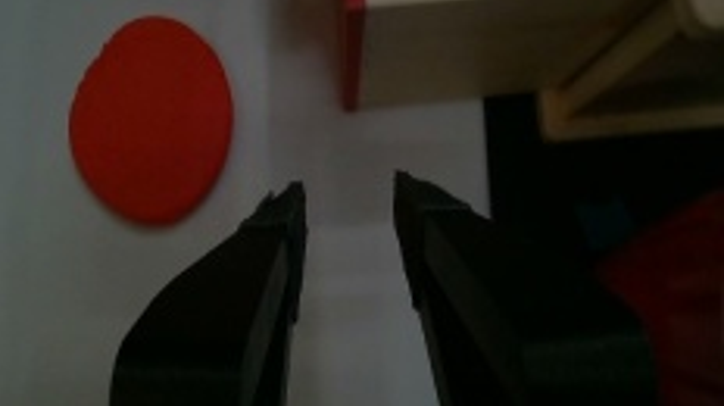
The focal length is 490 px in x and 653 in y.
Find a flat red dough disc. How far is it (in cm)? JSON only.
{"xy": [157, 123], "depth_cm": 20.7}
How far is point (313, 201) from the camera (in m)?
0.213
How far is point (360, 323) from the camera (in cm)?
20.4
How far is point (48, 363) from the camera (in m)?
0.198
